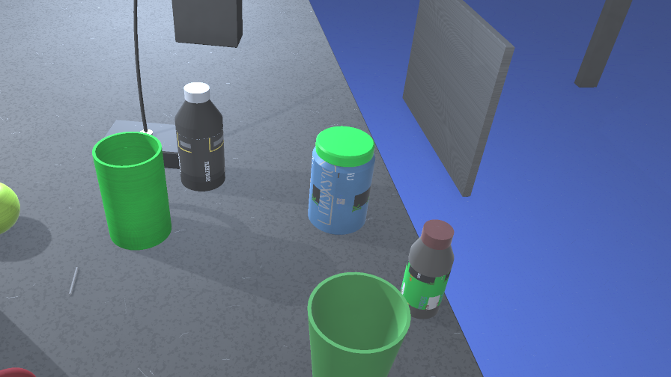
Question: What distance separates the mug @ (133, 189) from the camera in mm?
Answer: 570 millimeters

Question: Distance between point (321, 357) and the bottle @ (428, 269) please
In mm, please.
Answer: 157 millimeters

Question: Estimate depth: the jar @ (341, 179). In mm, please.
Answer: 612 millimeters

